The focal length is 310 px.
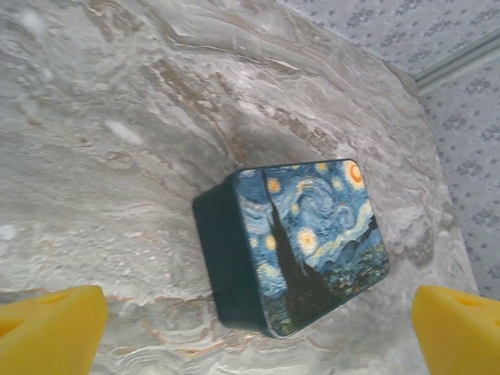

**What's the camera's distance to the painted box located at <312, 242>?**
around 10.3 in

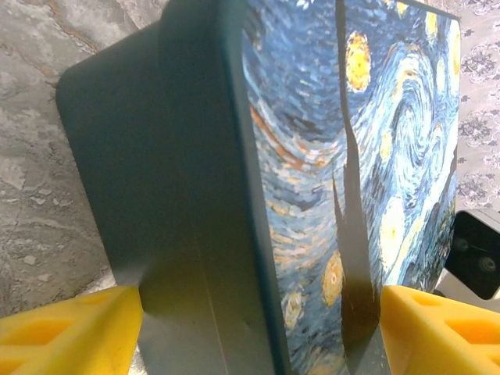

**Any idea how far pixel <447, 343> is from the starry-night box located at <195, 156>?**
around 2.4 in

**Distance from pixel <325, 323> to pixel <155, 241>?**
around 1.8 in

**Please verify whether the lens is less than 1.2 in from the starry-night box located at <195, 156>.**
no

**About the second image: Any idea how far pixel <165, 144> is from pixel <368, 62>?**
around 2.0 in

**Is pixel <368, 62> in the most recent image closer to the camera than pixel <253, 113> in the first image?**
yes

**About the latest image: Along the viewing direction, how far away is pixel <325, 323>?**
around 2.7 in

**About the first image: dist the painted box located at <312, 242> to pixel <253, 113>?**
around 7.2 in

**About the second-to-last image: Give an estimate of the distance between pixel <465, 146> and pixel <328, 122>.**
around 17.7 in

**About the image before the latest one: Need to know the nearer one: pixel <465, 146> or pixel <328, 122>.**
pixel <328, 122>

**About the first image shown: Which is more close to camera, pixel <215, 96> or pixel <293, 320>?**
pixel <293, 320>

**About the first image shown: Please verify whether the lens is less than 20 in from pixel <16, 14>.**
yes

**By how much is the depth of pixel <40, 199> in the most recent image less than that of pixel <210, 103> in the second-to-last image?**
9.7 in

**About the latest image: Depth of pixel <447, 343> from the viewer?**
around 2.4 in

